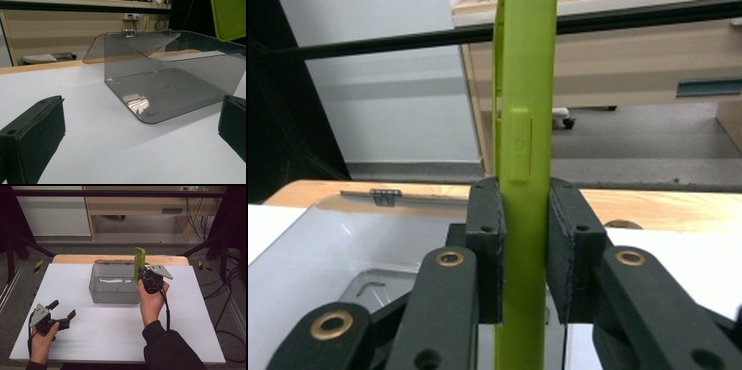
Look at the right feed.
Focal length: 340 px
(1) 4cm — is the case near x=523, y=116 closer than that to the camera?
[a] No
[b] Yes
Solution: a
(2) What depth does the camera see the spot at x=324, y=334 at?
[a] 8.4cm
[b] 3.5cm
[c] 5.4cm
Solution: c
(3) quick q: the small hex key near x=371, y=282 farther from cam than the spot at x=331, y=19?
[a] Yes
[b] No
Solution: b
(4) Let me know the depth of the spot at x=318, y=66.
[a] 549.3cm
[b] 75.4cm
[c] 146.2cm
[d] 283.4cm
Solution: c
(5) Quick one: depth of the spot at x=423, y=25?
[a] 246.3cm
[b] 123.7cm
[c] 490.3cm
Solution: b
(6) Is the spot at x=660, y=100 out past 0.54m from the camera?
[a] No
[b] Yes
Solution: b
